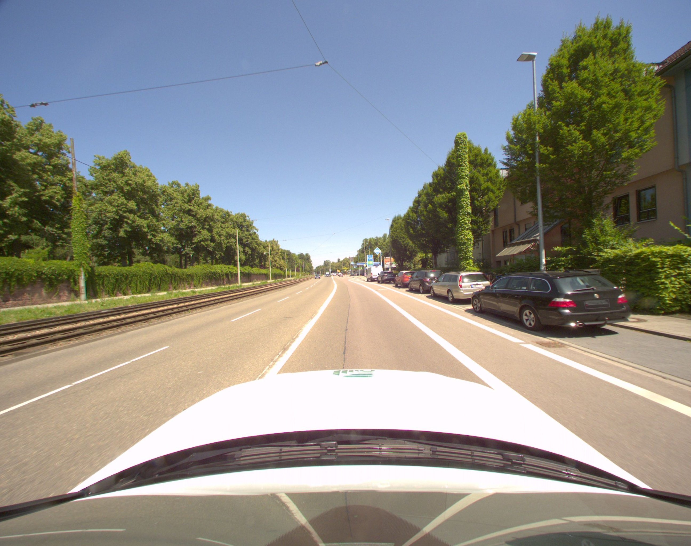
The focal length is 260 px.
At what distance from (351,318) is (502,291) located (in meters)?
4.79

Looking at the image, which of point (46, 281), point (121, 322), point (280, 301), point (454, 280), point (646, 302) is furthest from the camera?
point (46, 281)

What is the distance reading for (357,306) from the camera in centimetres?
1144

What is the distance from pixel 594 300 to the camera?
19.3 feet

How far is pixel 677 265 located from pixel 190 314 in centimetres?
1644

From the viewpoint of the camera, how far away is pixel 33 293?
17.4 metres

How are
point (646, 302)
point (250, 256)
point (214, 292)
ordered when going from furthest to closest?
point (250, 256), point (214, 292), point (646, 302)

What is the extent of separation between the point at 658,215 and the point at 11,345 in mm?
22336

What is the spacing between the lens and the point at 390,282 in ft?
116

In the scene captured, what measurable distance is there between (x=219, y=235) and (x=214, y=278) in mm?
7035

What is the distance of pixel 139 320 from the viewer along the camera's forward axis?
32.9 feet

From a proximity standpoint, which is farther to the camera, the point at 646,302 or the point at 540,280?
the point at 646,302

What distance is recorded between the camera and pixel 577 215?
1065cm

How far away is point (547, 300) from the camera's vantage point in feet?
20.3

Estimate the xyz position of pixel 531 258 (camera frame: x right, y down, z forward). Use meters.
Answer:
(8.91, -0.63, 12.70)

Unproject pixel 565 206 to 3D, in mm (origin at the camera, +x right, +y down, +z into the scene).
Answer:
(8612, -2581, 10377)

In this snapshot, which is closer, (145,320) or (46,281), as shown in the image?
(145,320)

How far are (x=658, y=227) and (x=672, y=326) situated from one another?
8.43 m

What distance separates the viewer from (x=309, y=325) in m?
7.55

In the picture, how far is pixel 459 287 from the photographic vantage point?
1153cm

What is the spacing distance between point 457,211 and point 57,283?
30.1 metres

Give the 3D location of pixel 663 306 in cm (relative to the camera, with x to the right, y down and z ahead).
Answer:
(901, 101, 743)

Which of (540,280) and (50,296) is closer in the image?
(540,280)
